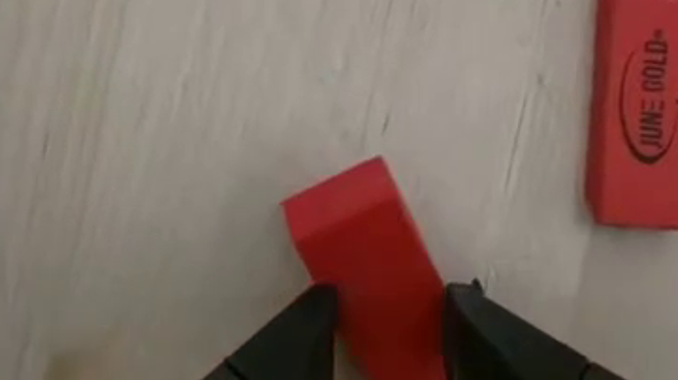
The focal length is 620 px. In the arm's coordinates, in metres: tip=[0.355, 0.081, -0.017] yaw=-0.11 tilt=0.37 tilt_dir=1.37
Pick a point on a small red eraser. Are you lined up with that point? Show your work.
Small red eraser: pixel (366, 241)
Going straight down, the gripper lands at: (392, 314)
Offset right in the image: about -0.007 m
Offset up in the image: about 0.013 m
Image right, in the arm's axes = (cos(yaw), sin(yaw)) = (cos(-0.11), sin(-0.11)) = (0.994, -0.110)
Image up, in the arm's axes = (-sin(yaw), cos(yaw)) = (0.110, 0.994)
Move = offset right * image right + offset up * image up = -0.007 * (0.994, -0.110) + 0.013 * (0.110, 0.994) = (-0.006, 0.014) m
New position = tip + move = (0.355, 0.081) + (-0.006, 0.014) = (0.349, 0.095) m
Length of the move = sqrt((-0.006)^2 + 0.014^2) = 0.015 m
Lined up (within 0.02 m)? 0.015 < 0.02, so yes
